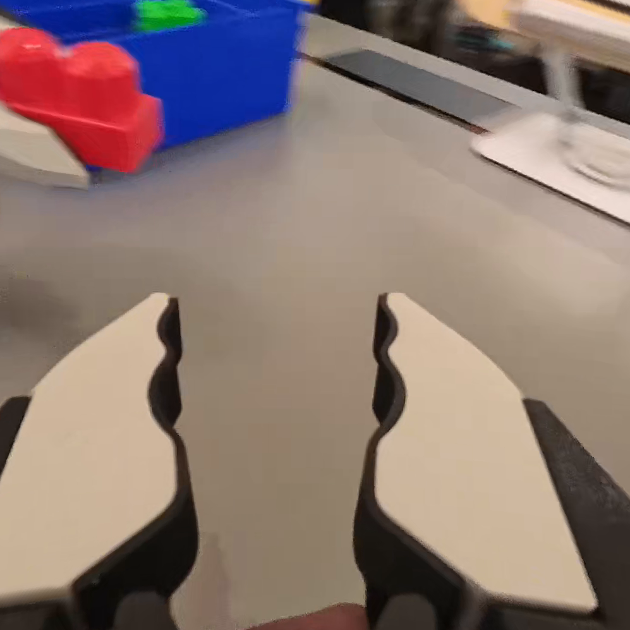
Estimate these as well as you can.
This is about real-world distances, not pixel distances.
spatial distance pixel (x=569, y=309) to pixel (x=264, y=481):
10 in
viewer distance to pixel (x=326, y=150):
20 in
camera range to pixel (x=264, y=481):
9 in
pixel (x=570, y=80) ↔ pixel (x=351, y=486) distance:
18 in
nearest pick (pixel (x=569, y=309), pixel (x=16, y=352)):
pixel (x=16, y=352)
